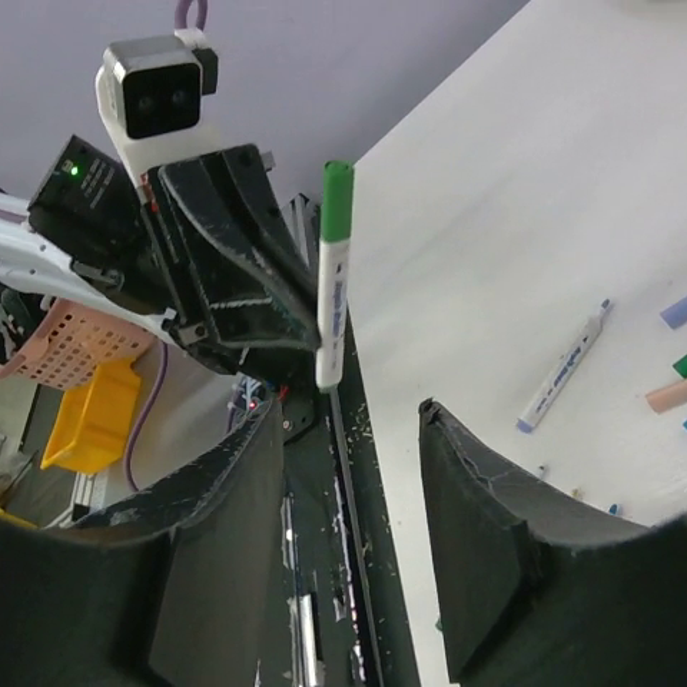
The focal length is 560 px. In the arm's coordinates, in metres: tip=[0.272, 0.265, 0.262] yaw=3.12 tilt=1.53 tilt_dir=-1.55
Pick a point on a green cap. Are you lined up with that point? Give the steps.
Green cap: pixel (339, 172)
Where the gripper would land, going straight down: (657, 576)
Error right in the picture ≈ 0.001 m
Error up in the picture ≈ 0.092 m
Picture right, in the arm's axes = (cos(yaw), sin(yaw)) = (cos(3.12), sin(3.12)) = (-1.000, 0.022)
Picture up, in the arm's axes = (-sin(yaw), cos(yaw)) = (-0.022, -1.000)
Move = error right × picture right + error up × picture up = 0.001 × (-1.000, 0.022) + 0.092 × (-0.022, -1.000) = (-0.003, -0.092) m
New position = tip + move = (0.272, 0.265) + (-0.003, -0.092) = (0.269, 0.173) m
Length of the move = √((-0.003)² + (-0.092)²) = 0.092 m
Lined up (within 0.02 m)? 0.092 ≥ 0.02, so no
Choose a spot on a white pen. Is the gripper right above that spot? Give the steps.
White pen: pixel (568, 361)
Where the gripper would land, going straight down: (657, 576)
Error right in the picture ≈ -0.015 m
Error up in the picture ≈ 0.148 m
Picture right, in the arm's axes = (cos(yaw), sin(yaw)) = (cos(3.12), sin(3.12)) = (-1.000, 0.022)
Picture up, in the arm's axes = (-sin(yaw), cos(yaw)) = (-0.022, -1.000)
Move = error right × picture right + error up × picture up = -0.015 × (-1.000, 0.022) + 0.148 × (-0.022, -1.000) = (0.012, -0.148) m
New position = tip + move = (0.272, 0.265) + (0.012, -0.148) = (0.284, 0.117) m
Length of the move = √(0.012² + (-0.148)²) = 0.148 m
Lined up (within 0.02 m)? 0.148 ≥ 0.02, so no
